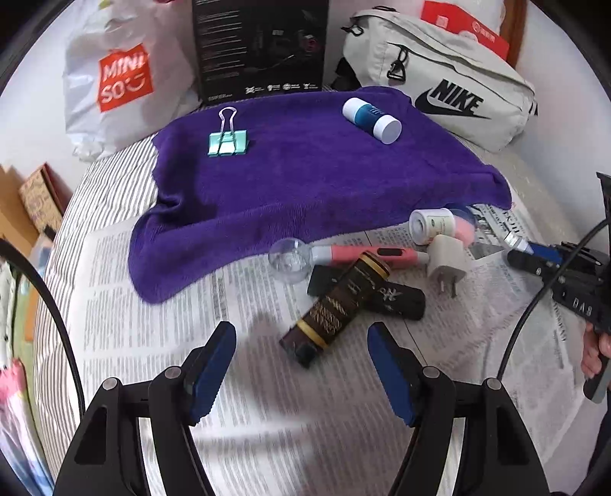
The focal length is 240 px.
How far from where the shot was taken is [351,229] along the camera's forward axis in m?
0.17

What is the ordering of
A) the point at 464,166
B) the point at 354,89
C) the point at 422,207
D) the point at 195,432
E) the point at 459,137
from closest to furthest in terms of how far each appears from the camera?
1. the point at 195,432
2. the point at 422,207
3. the point at 464,166
4. the point at 459,137
5. the point at 354,89

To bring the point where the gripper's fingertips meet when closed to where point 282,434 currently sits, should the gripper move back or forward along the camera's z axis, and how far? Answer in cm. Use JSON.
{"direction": "back", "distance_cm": 2.6}

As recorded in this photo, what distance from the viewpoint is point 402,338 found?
0.14m

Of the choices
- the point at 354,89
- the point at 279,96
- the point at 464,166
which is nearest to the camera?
the point at 464,166

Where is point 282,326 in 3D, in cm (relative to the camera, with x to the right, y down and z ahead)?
(-1.2, 3.8, 14.2)

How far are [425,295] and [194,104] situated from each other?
1.388 feet

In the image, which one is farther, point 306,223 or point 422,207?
point 422,207

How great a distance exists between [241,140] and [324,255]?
0.16 metres

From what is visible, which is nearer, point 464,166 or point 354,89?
point 464,166

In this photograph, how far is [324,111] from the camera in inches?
10.56

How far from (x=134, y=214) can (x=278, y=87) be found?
0.31m

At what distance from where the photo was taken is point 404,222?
18.7 centimetres

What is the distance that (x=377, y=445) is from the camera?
99 mm

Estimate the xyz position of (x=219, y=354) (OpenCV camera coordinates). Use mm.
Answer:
(-35, 38, 91)

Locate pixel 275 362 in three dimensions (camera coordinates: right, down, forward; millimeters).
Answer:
(-15, 58, 129)

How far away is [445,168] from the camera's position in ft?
0.73

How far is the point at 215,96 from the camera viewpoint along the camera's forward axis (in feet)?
0.99

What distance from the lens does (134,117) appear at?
0.22m

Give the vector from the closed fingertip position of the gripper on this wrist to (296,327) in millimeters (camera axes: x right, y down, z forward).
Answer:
(-3, 1, -1)

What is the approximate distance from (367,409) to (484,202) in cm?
25.3

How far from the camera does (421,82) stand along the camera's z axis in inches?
9.72

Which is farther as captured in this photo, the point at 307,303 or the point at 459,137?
the point at 459,137

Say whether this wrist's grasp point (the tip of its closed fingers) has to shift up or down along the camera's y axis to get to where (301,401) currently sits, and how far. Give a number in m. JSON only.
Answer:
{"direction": "down", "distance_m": 0.042}

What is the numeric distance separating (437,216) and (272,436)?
0.614ft

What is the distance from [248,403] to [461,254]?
174 mm

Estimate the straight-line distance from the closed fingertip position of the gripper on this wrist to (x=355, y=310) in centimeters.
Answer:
3.2
